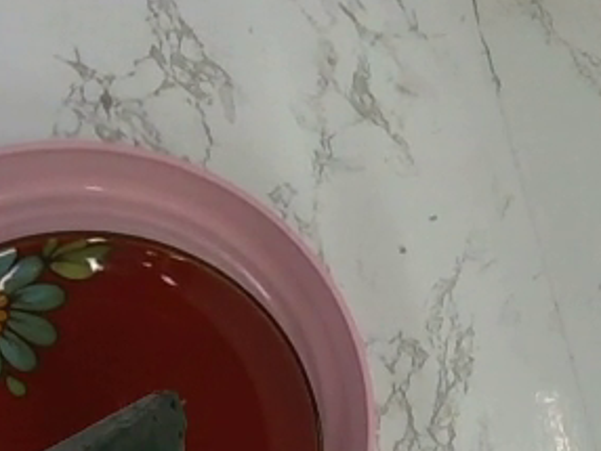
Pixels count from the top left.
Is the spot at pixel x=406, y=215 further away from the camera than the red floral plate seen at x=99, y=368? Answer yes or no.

Yes

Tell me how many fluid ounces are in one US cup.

8 fluid ounces

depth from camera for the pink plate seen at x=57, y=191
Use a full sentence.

The pink plate seen at x=57, y=191 appears at a camera distance of 0.314 m.

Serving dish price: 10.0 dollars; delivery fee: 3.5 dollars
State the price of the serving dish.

10.0 dollars

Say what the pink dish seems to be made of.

It seems to be made of smooth, slightly shiny plastic.

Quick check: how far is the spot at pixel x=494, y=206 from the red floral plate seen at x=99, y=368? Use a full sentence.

The 3D distance between the spot at pixel x=494, y=206 and the red floral plate seen at x=99, y=368 comes to 0.191 m.

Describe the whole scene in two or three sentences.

A dark red, glossy round dish with a painted flower sits inside a larger pink round dish, both cut off by the left and bottom edges of the photo. They rest on a pale, marble-patterned surface with grey veins and a few small dark specks. A dark, rough-textured object, possibly part of a gripper, pokes in at the bottom.

